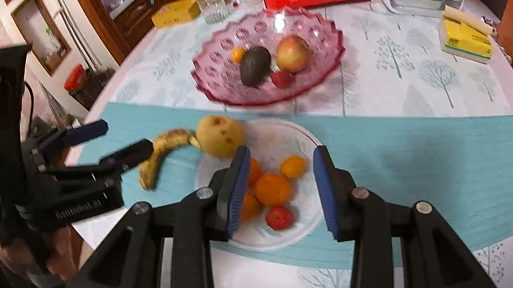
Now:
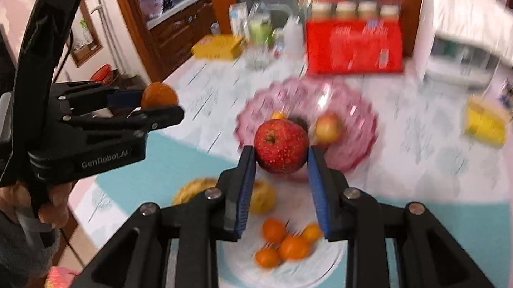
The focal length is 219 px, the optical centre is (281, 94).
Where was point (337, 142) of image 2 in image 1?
[304, 68]
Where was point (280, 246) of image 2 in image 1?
[257, 187]
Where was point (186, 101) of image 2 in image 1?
[149, 69]
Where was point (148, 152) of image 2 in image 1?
[118, 124]
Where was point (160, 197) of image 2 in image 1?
hidden
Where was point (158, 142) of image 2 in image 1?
[126, 112]
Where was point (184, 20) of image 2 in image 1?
[146, 4]
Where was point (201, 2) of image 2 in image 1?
out of view
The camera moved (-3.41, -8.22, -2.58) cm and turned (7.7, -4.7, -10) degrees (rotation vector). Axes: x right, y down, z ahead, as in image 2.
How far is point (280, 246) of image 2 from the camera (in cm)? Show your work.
In image 1: (257, 187)
Lens distortion: too large to triangulate
Depth by eye ≈ 27.1 cm
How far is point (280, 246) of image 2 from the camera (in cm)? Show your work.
In image 1: (257, 187)
Lens distortion: too large to triangulate
Depth by eye ≈ 27.3 cm
